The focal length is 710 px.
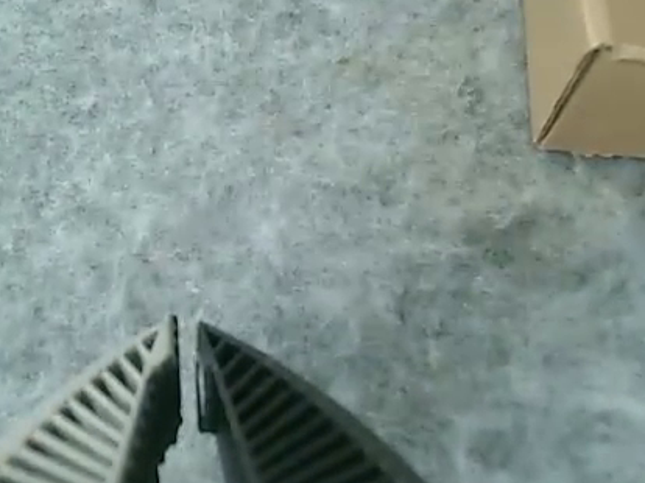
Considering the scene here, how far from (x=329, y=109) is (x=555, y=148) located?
62 millimetres

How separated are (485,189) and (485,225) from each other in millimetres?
10

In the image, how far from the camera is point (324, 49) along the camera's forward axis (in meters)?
0.207

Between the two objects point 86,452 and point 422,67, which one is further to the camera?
point 422,67

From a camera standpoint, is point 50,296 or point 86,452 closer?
point 86,452

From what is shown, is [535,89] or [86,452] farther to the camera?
[535,89]

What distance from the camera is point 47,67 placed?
0.637ft

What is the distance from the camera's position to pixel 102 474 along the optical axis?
0.301 ft

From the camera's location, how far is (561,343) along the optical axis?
0.183 metres

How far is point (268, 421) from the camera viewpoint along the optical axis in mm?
105

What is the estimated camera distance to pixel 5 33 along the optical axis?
0.647ft

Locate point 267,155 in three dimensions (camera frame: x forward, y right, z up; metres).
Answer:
(0.192, -0.015, 0.024)

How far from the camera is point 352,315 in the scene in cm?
18.0

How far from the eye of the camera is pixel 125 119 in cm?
19.1

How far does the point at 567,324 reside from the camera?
18.5cm

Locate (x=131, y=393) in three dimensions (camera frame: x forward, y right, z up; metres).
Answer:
(0.110, -0.030, -0.024)

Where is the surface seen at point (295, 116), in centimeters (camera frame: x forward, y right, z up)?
(19.7, -0.8, 3.5)

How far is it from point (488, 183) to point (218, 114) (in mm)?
76

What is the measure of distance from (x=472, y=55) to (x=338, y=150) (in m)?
0.051

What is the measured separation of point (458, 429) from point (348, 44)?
0.111 meters

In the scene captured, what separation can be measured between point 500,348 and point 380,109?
0.072 m
